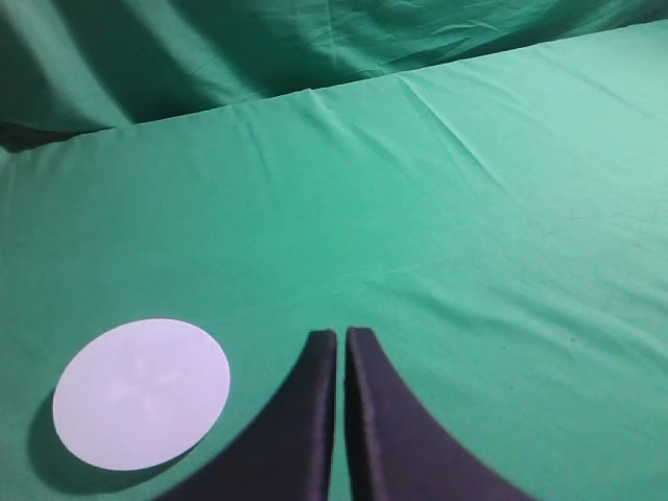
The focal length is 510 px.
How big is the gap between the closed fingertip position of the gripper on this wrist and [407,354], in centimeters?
27.8

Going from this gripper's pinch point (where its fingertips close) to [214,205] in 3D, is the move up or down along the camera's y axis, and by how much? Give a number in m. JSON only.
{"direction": "up", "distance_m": 0.061}

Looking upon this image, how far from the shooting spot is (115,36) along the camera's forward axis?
0.626 m

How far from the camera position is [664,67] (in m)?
0.704

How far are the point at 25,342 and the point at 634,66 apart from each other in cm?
78.9

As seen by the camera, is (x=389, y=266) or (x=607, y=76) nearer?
(x=389, y=266)

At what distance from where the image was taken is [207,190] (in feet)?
1.830

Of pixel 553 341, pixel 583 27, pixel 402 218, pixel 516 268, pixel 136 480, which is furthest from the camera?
pixel 583 27

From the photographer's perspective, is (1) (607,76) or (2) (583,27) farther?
(2) (583,27)

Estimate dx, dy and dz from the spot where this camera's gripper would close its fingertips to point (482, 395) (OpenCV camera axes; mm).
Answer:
(101, 81, 239)

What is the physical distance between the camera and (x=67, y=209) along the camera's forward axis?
21.55 inches

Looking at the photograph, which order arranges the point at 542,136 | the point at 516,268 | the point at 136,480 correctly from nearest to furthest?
the point at 136,480 → the point at 516,268 → the point at 542,136

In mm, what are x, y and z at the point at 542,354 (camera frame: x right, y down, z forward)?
(153, 89, 380)

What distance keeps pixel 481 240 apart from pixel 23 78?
0.545m

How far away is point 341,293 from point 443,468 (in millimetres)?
369

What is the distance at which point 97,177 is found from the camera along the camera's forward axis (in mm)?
587

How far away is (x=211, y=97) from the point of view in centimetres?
70.4

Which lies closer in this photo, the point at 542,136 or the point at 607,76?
the point at 542,136

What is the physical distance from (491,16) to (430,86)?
0.170 meters

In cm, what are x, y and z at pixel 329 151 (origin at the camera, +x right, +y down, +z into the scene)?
(-0.6, -9.5, 59.8)

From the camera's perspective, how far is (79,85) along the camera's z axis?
63.7cm

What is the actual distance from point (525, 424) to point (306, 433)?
1.026 ft

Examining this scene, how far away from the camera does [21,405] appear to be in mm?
374

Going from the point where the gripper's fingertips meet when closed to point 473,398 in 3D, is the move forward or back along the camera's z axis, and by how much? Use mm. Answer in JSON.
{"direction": "forward", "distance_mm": 237}

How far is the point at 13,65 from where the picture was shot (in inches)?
23.16

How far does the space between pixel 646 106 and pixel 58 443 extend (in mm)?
696

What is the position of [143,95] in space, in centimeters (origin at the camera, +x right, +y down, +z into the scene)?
(-25.2, -18.1, 68.2)
